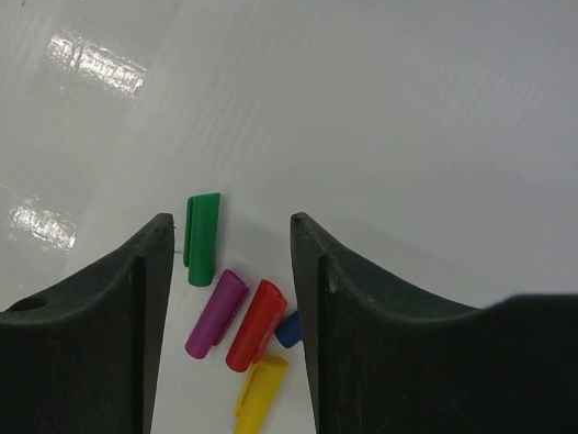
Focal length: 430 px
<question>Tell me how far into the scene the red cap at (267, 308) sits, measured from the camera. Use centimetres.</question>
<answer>About 18.6 cm.</answer>
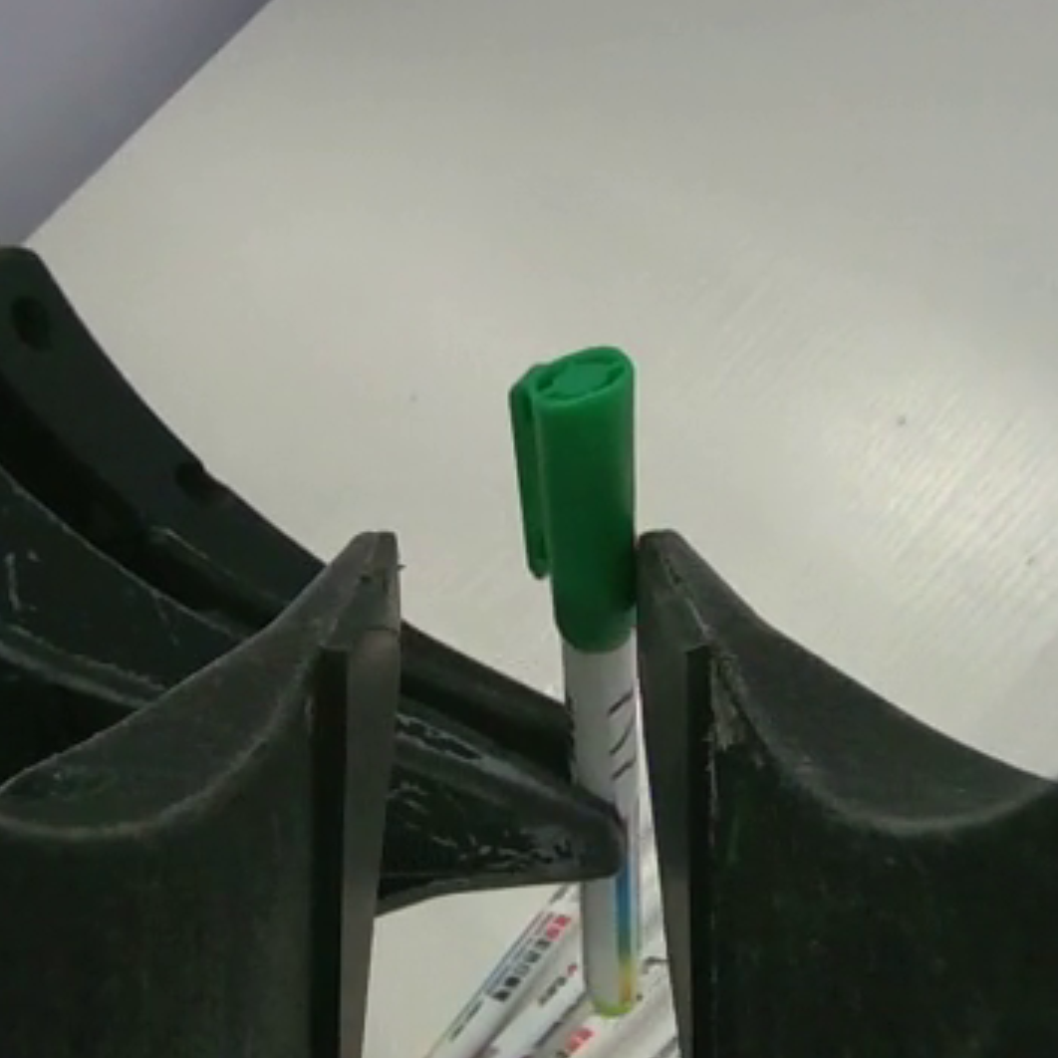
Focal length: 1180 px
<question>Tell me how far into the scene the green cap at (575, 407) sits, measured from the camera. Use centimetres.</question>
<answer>About 13.0 cm.</answer>
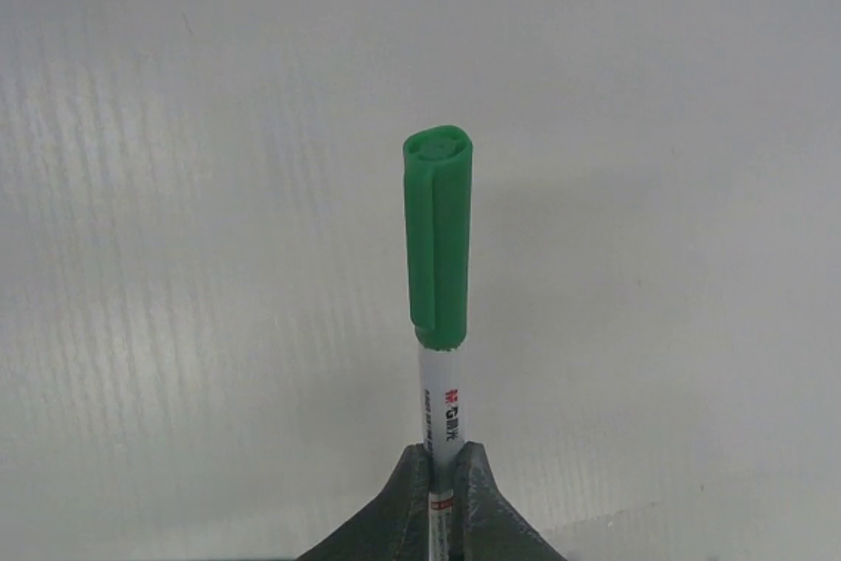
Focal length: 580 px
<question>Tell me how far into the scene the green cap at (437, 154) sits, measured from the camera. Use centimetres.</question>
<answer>About 9.6 cm.</answer>
